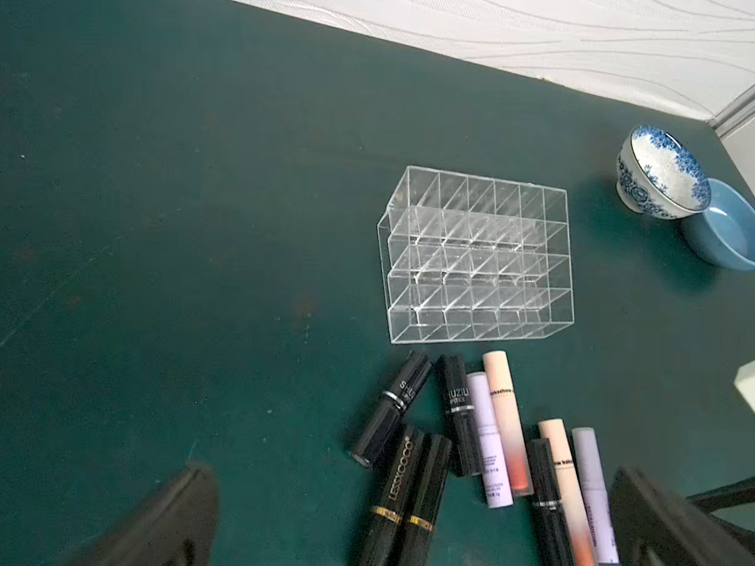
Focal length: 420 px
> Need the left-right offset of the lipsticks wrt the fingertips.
right 49mm
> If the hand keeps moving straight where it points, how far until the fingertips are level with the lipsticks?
around 135mm
